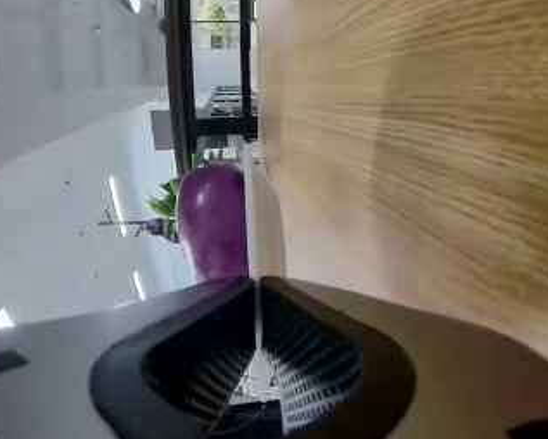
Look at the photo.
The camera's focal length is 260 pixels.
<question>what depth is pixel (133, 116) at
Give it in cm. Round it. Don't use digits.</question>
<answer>four hundred forty centimetres</answer>
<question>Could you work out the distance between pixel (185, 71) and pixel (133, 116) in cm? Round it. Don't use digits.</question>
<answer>four hundred seventy-eight centimetres</answer>
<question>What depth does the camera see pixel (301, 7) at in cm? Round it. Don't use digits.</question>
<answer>twenty-three centimetres</answer>
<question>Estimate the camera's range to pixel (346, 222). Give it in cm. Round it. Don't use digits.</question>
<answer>twenty-two centimetres</answer>
